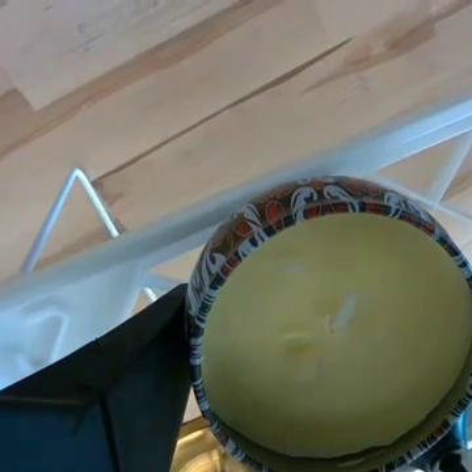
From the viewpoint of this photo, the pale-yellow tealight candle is 3.3 inches away.
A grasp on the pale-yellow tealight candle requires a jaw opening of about 2.1 inches.
